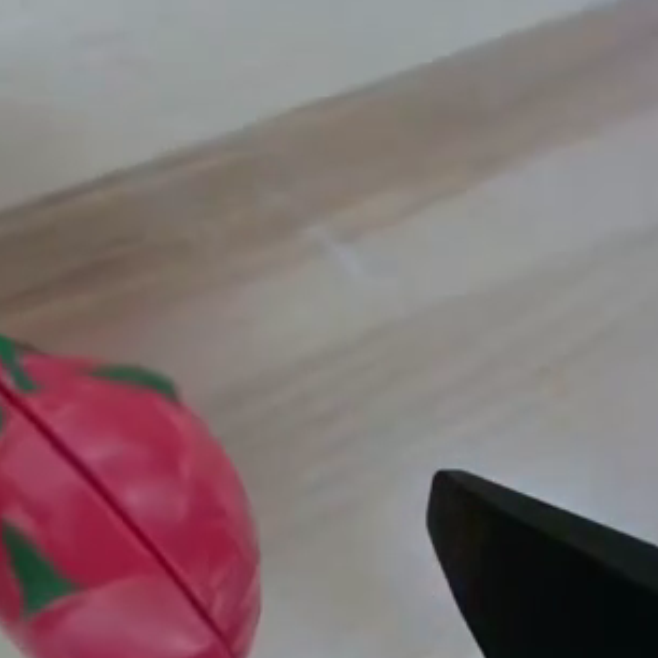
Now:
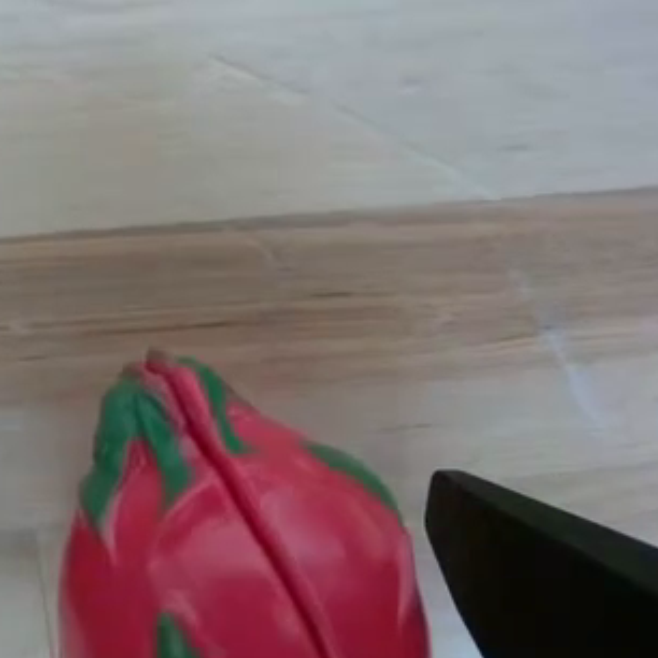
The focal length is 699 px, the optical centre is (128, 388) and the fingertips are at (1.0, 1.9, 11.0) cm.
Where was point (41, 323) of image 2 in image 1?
out of view
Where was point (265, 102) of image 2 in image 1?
[17, 105]
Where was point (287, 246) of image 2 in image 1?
[75, 211]
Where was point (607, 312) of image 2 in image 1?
[352, 197]
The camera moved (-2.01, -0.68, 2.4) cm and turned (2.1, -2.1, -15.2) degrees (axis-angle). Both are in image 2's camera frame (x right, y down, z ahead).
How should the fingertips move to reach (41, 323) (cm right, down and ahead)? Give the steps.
Same point in image 1: out of view, so can't triangulate
Depth by eye: about 10.1 cm
Right of the camera = (x - centre x) * depth / focal length = (41 - 128) * 10.1 / 699 = -1.3 cm
Down from the camera = (y - centre y) * depth / focal length = (323 - 388) * 10.1 / 699 = -0.9 cm
Offset = (right, down, depth) - fingertips = (-1.3, -0.9, 10.1) - (1.0, 1.9, 11.0) = (-2.3, -2.8, -0.9) cm
Would the fingertips close on that exact spot? no
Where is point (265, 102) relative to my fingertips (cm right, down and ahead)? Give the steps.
Same point in image 1: (17, 105)
Lens distortion: small
Without the rotation = (17, 105) rotated by (-2.1, 2.1, 15.2) degrees = (117, 120)
Parallax in x = 117 - 265 = -148 px
Pixels from centre = 117 - 128 = -11 px
Depth = (focal length * move right - pixels from centre * move ahead) / parallax = (699 * (-2.01) - (-11) * 2.4) / (-148) = (-1404.99 - (-26.4)) / (-148) = -1378.59 / (-148) = 9.3 cm
Right of the camera = (x - centre x) * depth / focal length = (265 - 128) * 9.3 / 699 = 1.8 cm
Down from the camera = (y - centre y) * depth / focal length = (102 - 388) * 9.3 / 699 = -3.8 cm
Offset = (right, down, depth) - fingertips = (1.8, -3.8, 9.3) - (1.0, 1.9, 11.0) = (0.8, -5.7, -1.7) cm
Would the fingertips close on that exact spot? no
